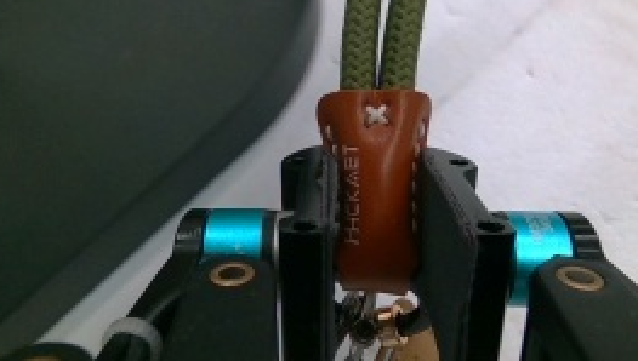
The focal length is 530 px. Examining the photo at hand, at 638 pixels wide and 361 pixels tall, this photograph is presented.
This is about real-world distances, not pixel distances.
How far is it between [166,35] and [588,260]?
174mm

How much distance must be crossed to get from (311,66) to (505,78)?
71 mm

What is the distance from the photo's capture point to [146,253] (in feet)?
0.587

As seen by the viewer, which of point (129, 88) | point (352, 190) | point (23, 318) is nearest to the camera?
point (352, 190)

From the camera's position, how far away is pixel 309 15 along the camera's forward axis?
0.177 metres

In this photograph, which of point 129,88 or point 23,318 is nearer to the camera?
point 23,318

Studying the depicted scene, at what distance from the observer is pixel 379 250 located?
0.297 feet

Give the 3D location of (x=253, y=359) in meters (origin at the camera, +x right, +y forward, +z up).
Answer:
(-0.007, 0.056, -0.019)

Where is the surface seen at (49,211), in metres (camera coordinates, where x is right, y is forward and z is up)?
(-0.094, 0.184, -0.011)

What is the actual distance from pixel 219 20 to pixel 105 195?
78 mm

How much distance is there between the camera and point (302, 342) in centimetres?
7.9

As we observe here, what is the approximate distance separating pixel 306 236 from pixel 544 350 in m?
0.035

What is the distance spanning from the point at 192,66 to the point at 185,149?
3.3 centimetres

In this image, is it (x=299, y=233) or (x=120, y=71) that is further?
(x=120, y=71)

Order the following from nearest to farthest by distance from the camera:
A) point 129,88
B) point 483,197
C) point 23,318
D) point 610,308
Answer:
1. point 610,308
2. point 23,318
3. point 483,197
4. point 129,88

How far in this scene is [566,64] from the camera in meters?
0.189

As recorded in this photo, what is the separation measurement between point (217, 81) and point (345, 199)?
4.71 inches

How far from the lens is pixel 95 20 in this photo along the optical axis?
0.206m

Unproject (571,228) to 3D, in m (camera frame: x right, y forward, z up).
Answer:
(0.039, 0.080, -0.007)

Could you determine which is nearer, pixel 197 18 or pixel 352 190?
pixel 352 190

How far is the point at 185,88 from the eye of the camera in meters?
0.195

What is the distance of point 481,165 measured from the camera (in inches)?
7.09

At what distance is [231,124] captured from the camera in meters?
0.162
